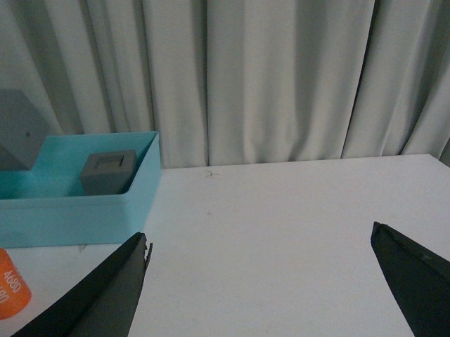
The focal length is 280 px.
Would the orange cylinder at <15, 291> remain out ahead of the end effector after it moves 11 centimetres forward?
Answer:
yes
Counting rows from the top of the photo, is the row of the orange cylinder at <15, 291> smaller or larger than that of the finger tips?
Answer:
larger
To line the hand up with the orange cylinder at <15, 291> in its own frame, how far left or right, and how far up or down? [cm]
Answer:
left 27.3 centimetres and down 23.5 centimetres
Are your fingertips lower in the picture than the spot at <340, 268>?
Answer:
no
